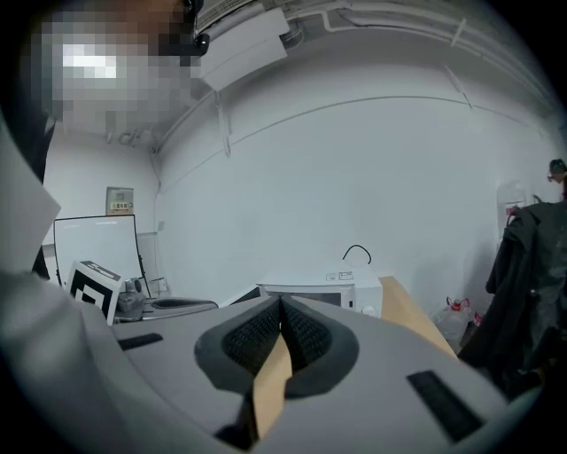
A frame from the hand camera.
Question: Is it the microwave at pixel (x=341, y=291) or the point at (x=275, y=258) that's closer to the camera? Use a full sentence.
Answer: Between the microwave at pixel (x=341, y=291) and the point at (x=275, y=258), the one that comes first in depth is the microwave at pixel (x=341, y=291).

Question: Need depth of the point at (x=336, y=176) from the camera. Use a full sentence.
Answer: The range from the camera to the point at (x=336, y=176) is 0.851 m.

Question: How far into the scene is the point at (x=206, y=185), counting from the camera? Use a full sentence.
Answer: The photo places the point at (x=206, y=185) at a depth of 1.257 m.

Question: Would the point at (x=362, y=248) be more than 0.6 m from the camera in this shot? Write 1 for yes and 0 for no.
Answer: 1

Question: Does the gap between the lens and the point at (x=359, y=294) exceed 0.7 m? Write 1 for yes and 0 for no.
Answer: 0

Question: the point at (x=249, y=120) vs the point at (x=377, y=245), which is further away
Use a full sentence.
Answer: Comparing how far the point at (x=249, y=120) and the point at (x=377, y=245) are from the camera, the farther is the point at (x=249, y=120).

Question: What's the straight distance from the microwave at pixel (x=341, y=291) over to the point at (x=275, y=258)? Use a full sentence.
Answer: Taking depth into account, the microwave at pixel (x=341, y=291) and the point at (x=275, y=258) are 0.723 m apart.

